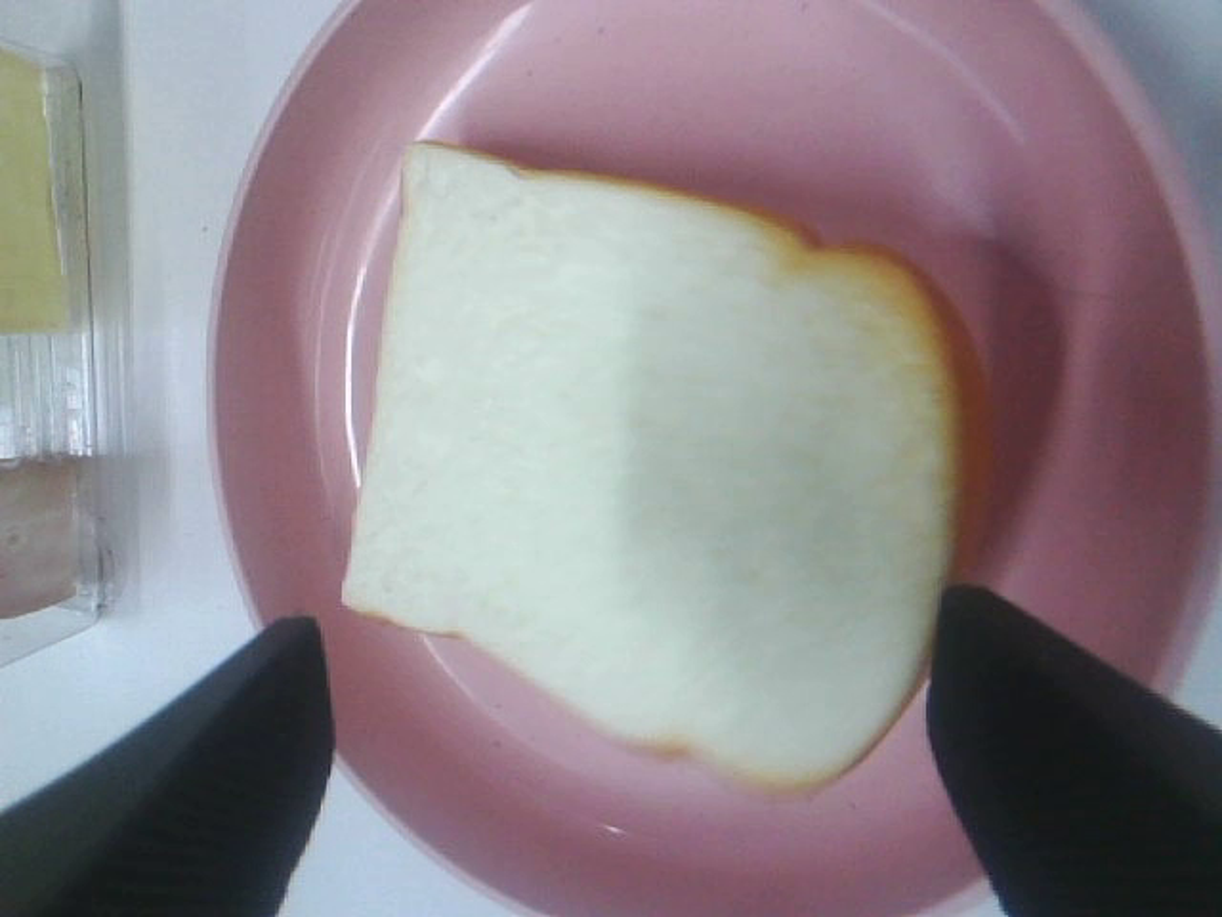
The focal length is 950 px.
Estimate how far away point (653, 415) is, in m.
0.18
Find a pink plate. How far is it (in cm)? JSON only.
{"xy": [978, 138], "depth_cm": 16.3}
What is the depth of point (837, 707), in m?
0.17
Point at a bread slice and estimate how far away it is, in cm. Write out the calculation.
Pixel: (663, 463)
Edges: (374, 420), (953, 533)
Span in pixels = √((953 − 374)² + (533 − 420)²) = 590 px
True span ≈ 11.9 cm
Depth = focal length × true span / span in pixels = 950 × 11.9 / 590 = 19.2 cm
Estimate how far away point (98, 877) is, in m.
0.07
